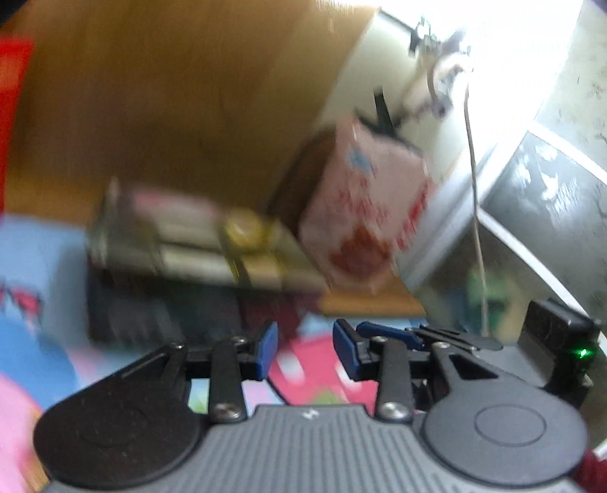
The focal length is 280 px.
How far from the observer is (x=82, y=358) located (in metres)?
0.145

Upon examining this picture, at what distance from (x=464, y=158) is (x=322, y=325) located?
1.698ft

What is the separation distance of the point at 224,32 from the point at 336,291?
369 mm

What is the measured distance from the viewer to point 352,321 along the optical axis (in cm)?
38.4

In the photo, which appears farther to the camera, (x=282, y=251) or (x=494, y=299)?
(x=494, y=299)

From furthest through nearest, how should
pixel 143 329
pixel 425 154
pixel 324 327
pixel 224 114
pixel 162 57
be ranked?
pixel 425 154
pixel 324 327
pixel 224 114
pixel 162 57
pixel 143 329

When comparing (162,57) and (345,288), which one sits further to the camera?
(345,288)

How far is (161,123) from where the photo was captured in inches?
9.83

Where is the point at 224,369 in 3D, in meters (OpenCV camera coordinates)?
(-0.026, 0.033, 0.078)

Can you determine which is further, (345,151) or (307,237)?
(307,237)

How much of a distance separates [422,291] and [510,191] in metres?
0.339

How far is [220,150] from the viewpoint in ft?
1.018

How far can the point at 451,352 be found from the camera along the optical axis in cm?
8.6

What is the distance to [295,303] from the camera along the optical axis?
0.240 metres

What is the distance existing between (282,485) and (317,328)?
0.974 feet

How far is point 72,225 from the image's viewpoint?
0.235m

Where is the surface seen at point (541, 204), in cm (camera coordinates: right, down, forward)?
(50.9, -12.3, 46.1)

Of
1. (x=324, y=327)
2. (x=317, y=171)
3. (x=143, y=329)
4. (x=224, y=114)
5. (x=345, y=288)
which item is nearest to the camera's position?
(x=143, y=329)

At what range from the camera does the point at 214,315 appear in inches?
7.96

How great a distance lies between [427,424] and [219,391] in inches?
2.08

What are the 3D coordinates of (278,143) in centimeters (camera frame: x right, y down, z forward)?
(-4.1, -15.0, 33.9)

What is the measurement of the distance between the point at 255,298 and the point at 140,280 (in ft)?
0.292

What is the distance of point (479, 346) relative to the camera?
182 mm
